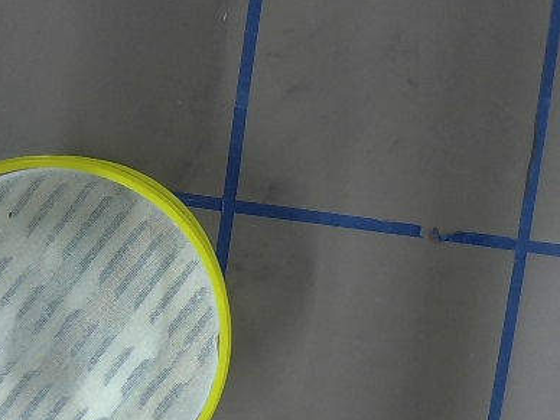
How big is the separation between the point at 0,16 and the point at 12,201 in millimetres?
164

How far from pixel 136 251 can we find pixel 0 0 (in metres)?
0.227

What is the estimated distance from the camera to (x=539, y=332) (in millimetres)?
552

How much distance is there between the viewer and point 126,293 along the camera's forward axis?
42.8 cm

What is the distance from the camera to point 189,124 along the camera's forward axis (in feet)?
1.682

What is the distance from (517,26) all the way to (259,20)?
204 mm

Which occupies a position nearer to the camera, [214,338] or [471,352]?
[214,338]

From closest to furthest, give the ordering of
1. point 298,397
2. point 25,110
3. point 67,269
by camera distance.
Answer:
1. point 67,269
2. point 25,110
3. point 298,397

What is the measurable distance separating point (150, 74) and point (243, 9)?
0.284 ft

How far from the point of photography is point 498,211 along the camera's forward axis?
54.3 centimetres

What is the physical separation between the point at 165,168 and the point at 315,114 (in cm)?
12.4

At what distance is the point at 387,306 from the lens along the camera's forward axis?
0.537 meters

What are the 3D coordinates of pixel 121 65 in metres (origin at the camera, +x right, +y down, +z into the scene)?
(-0.120, -0.110, 0.505)

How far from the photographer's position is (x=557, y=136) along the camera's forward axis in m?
0.546

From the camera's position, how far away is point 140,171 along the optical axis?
0.510 meters

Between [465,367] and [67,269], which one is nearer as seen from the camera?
[67,269]

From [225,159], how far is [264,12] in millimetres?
117

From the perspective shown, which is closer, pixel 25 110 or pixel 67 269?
pixel 67 269

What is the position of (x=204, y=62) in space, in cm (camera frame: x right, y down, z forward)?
(-5.8, -11.3, 51.2)

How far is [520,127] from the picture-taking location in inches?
21.35

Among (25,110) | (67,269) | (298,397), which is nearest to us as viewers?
(67,269)

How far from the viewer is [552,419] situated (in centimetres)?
55.7

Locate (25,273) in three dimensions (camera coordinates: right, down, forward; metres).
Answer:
(-0.164, 0.041, 0.420)
